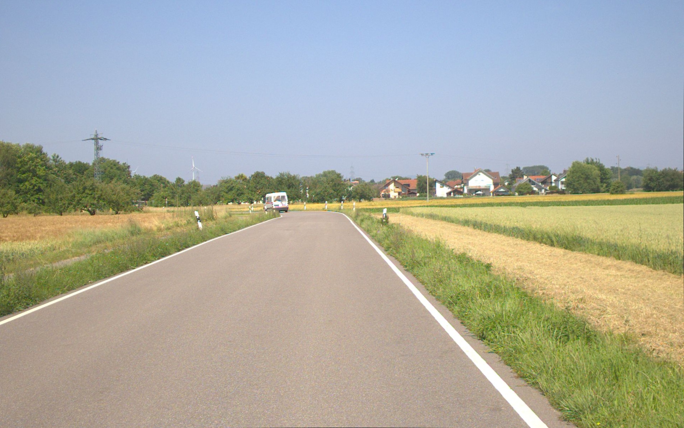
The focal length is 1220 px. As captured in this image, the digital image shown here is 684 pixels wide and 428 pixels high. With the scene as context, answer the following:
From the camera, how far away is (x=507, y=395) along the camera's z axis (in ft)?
30.1

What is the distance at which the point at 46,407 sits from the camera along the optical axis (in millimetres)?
8820

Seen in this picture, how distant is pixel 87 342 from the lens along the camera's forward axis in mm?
12869

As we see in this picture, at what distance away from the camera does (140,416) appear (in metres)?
8.29

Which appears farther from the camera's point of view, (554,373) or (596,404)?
(554,373)

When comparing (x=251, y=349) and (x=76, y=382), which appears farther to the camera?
(x=251, y=349)

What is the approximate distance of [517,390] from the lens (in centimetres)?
951

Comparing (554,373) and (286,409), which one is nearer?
(286,409)

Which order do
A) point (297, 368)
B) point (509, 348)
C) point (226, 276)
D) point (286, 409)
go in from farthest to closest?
1. point (226, 276)
2. point (509, 348)
3. point (297, 368)
4. point (286, 409)

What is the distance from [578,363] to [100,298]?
11.1 meters

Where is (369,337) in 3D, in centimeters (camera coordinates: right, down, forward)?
(32, 134, 1291)

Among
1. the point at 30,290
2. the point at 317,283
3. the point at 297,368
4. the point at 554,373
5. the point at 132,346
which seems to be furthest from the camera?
the point at 317,283

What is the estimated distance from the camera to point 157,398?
906 centimetres

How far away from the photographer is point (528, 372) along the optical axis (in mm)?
10144

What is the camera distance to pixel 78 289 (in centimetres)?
2084

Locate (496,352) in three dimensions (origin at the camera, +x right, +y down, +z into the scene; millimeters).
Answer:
(1493, 1351, 11634)

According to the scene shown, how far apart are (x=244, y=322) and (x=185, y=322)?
2.42 ft

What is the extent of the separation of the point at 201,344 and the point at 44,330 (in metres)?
2.97

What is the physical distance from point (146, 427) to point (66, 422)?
73cm

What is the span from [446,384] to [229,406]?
196 cm

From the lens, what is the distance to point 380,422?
8.15 m

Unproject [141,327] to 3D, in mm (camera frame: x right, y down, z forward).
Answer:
(-2303, 1360, 14203)

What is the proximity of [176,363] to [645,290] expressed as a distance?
532 inches
